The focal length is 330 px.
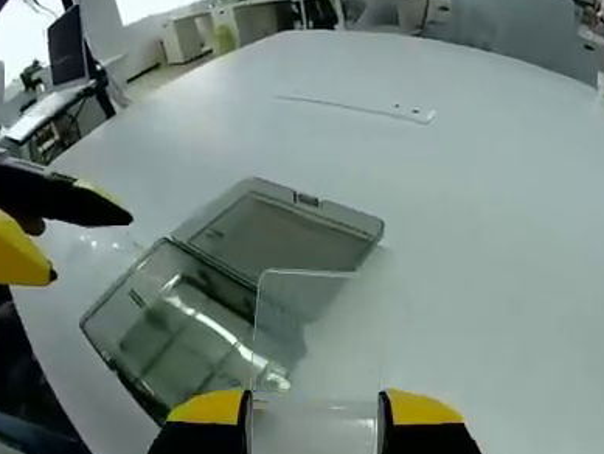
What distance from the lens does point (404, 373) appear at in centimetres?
21.2

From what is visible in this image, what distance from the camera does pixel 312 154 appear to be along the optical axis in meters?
0.430

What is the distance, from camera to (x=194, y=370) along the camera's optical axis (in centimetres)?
23.4

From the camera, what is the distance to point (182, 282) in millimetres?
302

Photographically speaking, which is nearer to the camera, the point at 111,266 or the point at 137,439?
the point at 137,439

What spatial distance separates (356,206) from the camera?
346 millimetres

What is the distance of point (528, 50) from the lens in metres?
0.795

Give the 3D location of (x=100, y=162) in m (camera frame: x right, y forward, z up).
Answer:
(-0.395, 0.546, 0.132)

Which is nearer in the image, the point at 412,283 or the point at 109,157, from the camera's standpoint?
the point at 412,283

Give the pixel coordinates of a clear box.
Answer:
(171,328)

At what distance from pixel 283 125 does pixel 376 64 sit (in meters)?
0.357

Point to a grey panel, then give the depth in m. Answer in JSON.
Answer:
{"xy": [281, 229], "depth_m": 0.309}

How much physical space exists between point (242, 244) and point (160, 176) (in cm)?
24.3

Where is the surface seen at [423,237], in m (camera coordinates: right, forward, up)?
(0.117, 0.301, -0.009)

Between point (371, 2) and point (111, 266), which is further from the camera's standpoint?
point (371, 2)

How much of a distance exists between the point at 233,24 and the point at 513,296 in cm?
415.8

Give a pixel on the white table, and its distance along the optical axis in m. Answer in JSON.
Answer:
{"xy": [510, 209], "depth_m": 0.312}

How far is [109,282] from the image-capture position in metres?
0.317

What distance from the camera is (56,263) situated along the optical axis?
0.355m

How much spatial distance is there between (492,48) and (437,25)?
5.046ft

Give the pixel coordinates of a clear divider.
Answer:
[311,325]
